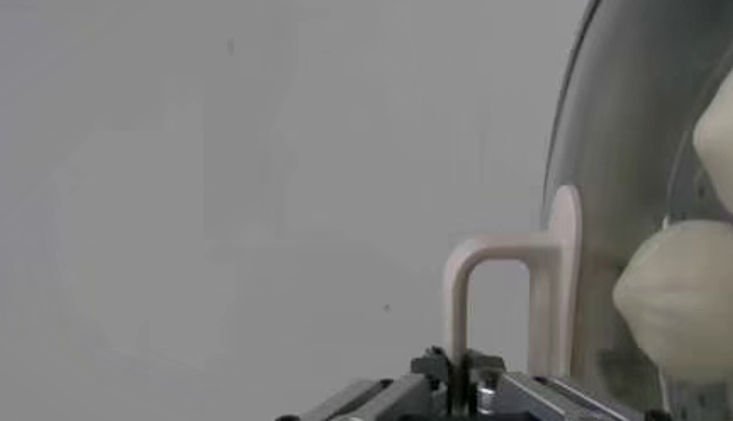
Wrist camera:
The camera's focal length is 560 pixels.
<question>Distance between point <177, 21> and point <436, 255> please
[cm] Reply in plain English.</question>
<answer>Going straight from point <177, 21> to point <436, 255> covers 30 centimeters.</answer>
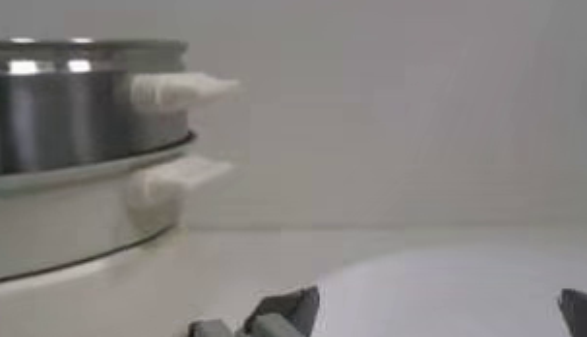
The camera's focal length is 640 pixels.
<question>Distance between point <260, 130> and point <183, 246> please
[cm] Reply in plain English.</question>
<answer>Going straight from point <260, 130> to point <183, 246> covers 30 centimeters.</answer>
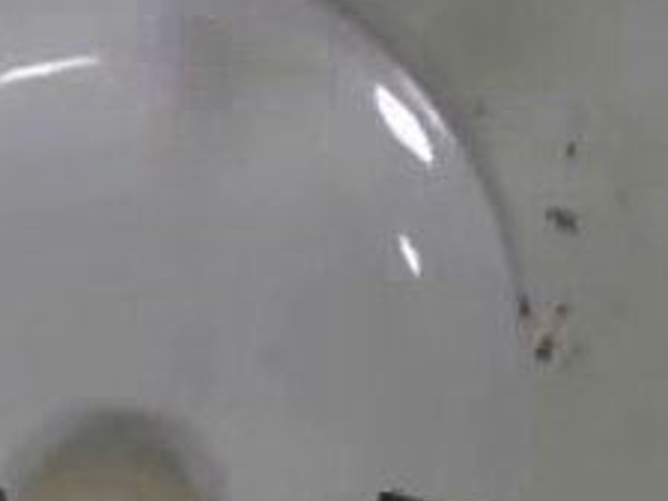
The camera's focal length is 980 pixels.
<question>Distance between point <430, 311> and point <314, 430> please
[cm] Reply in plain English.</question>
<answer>Going straight from point <430, 311> to point <314, 430> covers 7 centimeters.</answer>
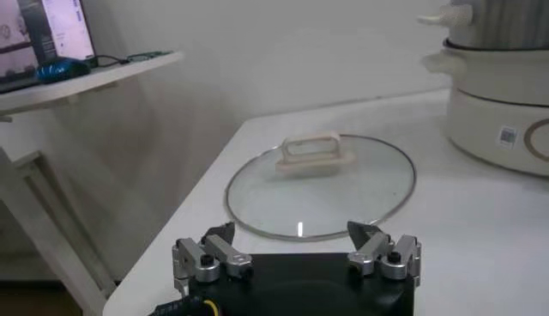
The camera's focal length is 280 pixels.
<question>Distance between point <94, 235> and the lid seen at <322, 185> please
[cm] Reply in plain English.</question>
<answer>Going straight from point <94, 235> to the lid seen at <322, 185> covers 112 centimeters.</answer>
